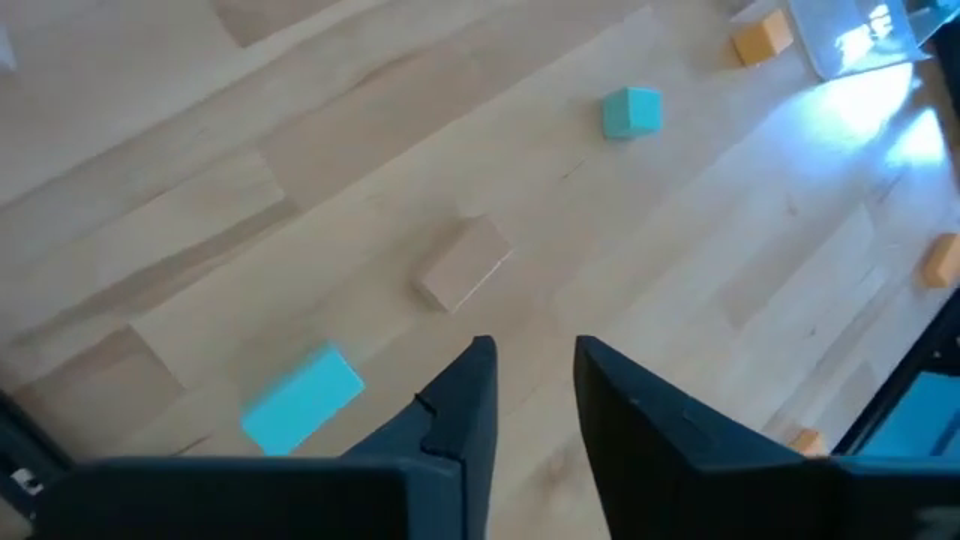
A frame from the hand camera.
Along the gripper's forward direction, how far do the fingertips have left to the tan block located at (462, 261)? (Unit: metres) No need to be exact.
0.21
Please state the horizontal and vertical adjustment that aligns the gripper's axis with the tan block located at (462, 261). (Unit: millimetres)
left: 25; down: 48
